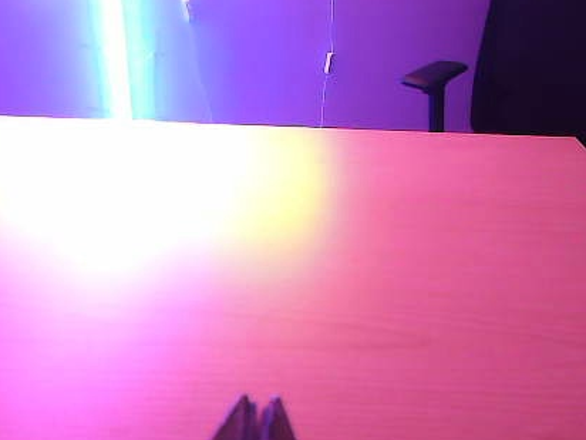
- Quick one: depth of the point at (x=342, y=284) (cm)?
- around 45.2 centimeters
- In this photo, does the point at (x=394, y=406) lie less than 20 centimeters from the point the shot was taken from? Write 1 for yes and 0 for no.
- 0
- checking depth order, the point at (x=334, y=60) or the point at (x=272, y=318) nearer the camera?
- the point at (x=272, y=318)
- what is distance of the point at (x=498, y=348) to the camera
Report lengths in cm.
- around 39.2 centimeters
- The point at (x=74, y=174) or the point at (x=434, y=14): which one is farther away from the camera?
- the point at (x=434, y=14)
